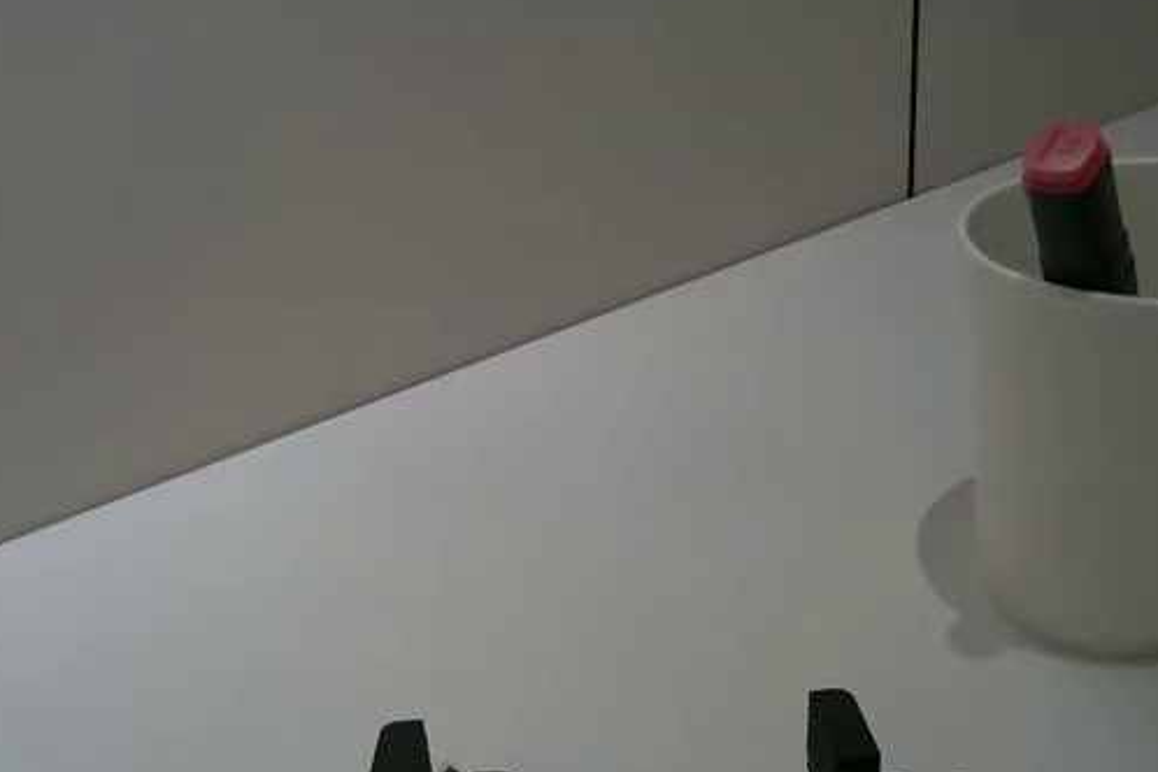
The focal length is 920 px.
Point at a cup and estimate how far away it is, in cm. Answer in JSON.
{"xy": [1145, 422], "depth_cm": 20.7}
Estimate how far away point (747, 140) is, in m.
0.484
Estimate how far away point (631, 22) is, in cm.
42.5
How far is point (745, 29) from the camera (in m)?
0.453
